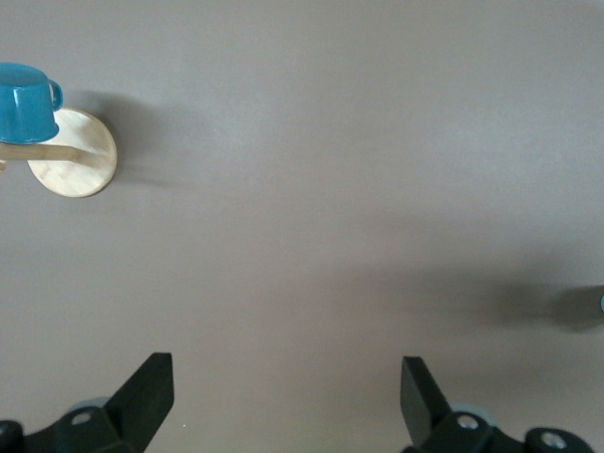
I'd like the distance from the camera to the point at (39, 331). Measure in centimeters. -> 63.4 cm.
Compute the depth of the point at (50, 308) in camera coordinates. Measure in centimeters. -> 62.8 cm.
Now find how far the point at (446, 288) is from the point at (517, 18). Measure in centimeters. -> 41.5 cm.
